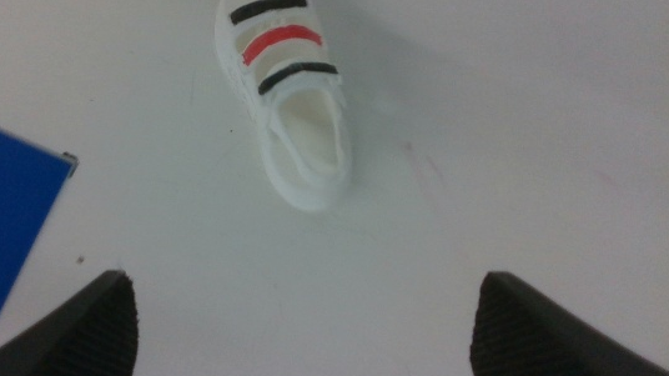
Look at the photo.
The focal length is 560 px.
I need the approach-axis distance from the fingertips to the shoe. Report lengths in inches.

around 6.9 in

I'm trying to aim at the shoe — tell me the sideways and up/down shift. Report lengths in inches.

left 0.0 in / up 0.5 in

